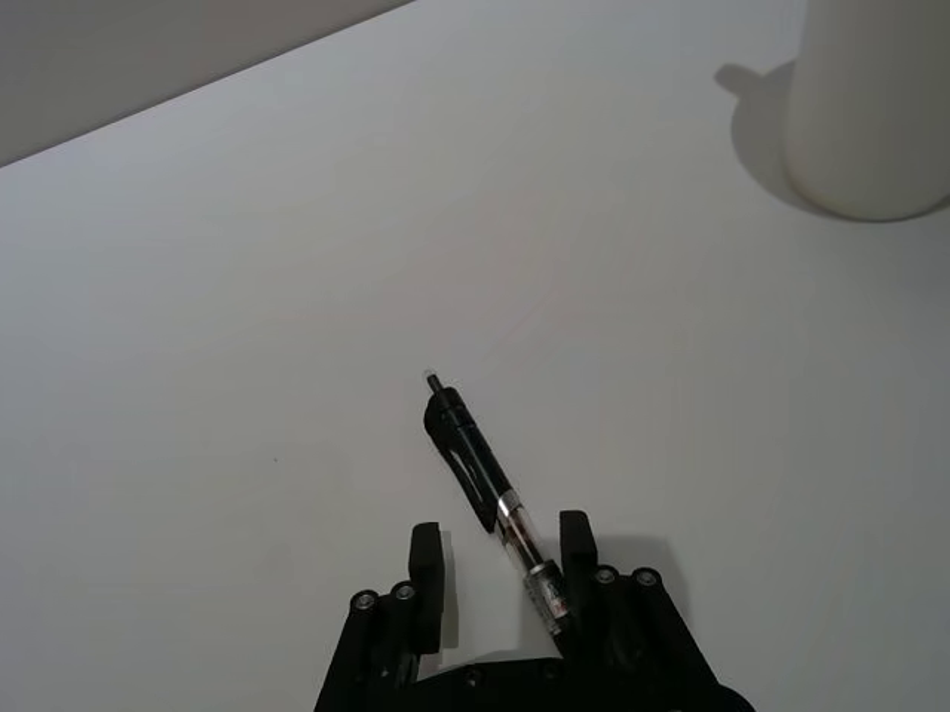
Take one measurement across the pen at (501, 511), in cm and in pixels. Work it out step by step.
Actual span ≈ 1.3 cm
Endpoints: (482, 523), (519, 501)
Apparent span = √((519 - 482)² + (523 - 501)²) = 43 px
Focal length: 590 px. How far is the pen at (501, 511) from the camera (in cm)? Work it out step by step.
Depth = focal length · actual span / apparent span = 590 · 1.3 / 43 = 17.8 cm
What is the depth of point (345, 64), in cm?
29.2
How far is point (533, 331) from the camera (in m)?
0.208
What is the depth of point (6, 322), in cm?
24.8
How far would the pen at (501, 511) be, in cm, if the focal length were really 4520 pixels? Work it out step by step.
Depth = focal length · actual span / apparent span = 4520 · 1.3 / 43 = 136.7 cm
